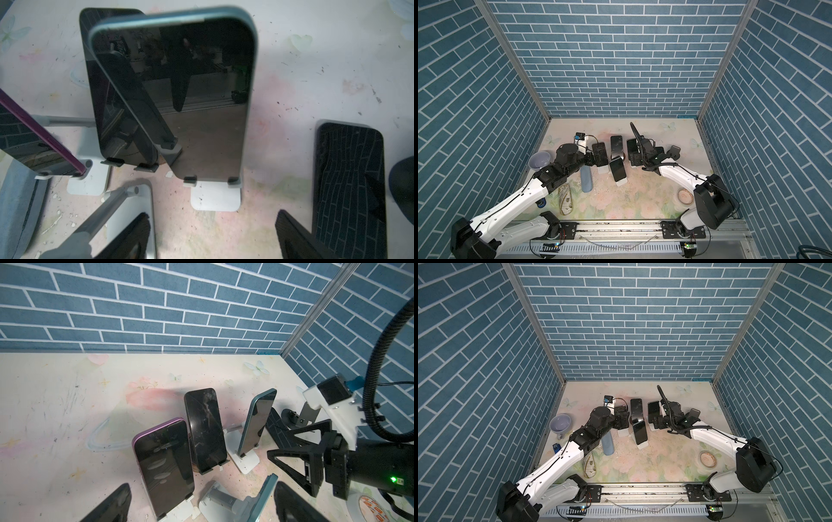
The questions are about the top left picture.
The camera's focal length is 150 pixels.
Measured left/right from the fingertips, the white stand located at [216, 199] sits 9 millimetres to the right.
